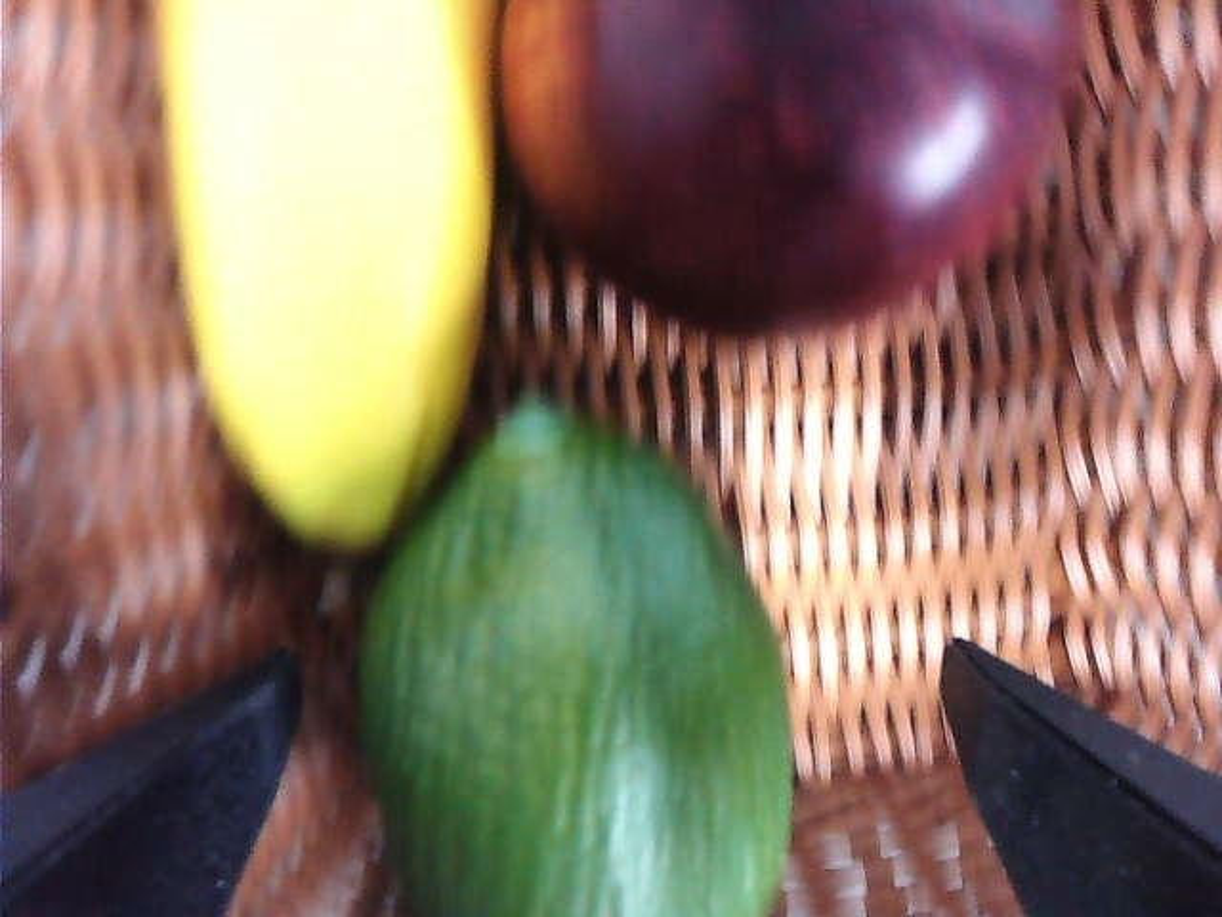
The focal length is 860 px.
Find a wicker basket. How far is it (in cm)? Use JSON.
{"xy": [917, 497], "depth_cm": 16.3}
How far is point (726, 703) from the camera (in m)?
0.105
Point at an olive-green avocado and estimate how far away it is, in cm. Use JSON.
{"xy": [575, 669], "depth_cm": 10.0}
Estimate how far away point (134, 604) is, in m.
0.108
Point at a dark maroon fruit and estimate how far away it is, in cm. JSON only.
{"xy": [783, 134], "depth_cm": 9.0}
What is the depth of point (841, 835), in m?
0.154
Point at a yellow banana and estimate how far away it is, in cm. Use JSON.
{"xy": [327, 251], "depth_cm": 10.2}
